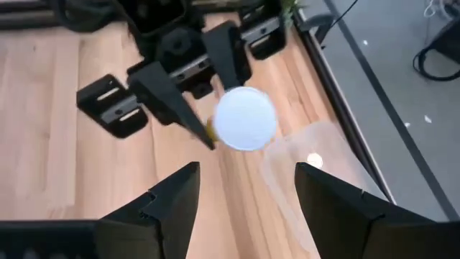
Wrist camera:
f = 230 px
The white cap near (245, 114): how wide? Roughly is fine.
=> 2cm.
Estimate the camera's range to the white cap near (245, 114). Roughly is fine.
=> 9cm.
